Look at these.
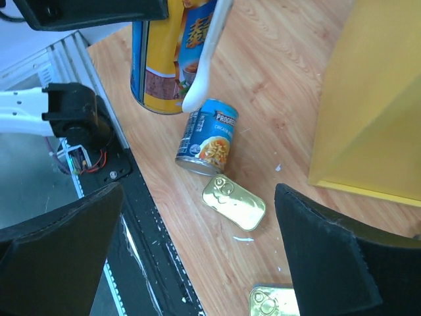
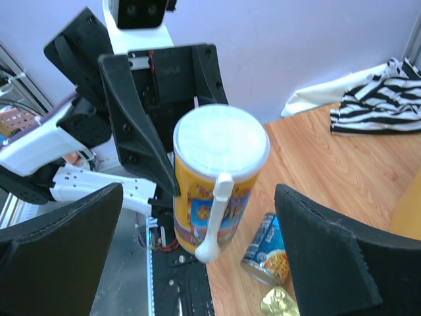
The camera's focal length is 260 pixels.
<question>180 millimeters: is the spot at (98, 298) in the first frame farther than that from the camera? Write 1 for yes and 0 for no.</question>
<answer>1</answer>
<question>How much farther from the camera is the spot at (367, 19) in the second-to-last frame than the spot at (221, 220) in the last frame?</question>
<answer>70 millimeters</answer>
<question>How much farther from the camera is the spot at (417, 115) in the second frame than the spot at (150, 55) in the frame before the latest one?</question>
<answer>446 millimeters</answer>
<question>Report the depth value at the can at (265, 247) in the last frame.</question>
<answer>about 456 millimeters</answer>
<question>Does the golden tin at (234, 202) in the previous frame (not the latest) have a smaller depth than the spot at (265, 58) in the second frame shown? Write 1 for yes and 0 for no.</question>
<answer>1</answer>
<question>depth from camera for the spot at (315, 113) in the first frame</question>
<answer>about 475 millimeters</answer>
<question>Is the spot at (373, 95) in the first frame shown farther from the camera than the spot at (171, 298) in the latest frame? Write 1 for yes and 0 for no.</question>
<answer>0</answer>
